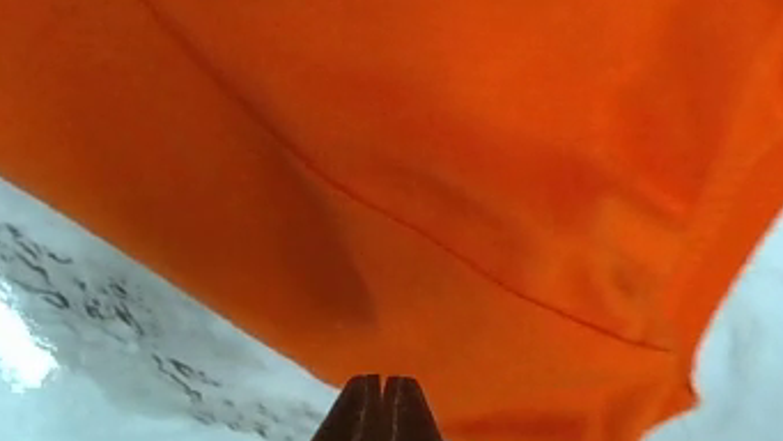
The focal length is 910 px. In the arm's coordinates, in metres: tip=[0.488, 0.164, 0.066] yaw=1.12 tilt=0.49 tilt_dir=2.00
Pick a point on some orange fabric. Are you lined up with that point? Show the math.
Orange fabric: pixel (444, 42)
Spot straight below the gripper: (329, 291)
Offset right in the image ≈ 0.023 m
Offset up in the image ≈ 0.048 m
Image right, in the arm's axes = (cos(yaw), sin(yaw)) = (cos(1.12), sin(1.12)) = (0.436, 0.900)
Image up, in the arm's axes = (-sin(yaw), cos(yaw)) = (-0.900, 0.436)
Move = offset right × image right + offset up × image up = 0.023 × (0.436, 0.900) + 0.048 × (-0.900, 0.436) = (-0.033, 0.042) m
New position = tip + move = (0.488, 0.164) + (-0.033, 0.042) = (0.455, 0.206) m
Distance to move = √((-0.033)² + 0.042²) = 0.053 m
Lined up (within 0.02 m)? 0.053 ≥ 0.02, so no
